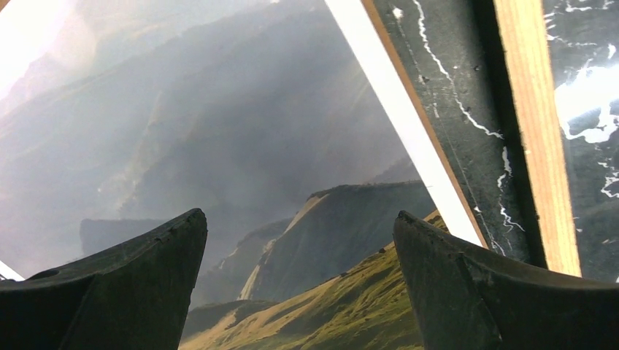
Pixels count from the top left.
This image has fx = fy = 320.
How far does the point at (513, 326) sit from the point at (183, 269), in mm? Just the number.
106
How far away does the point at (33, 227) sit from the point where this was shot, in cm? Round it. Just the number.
21
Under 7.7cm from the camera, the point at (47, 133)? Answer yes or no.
No.
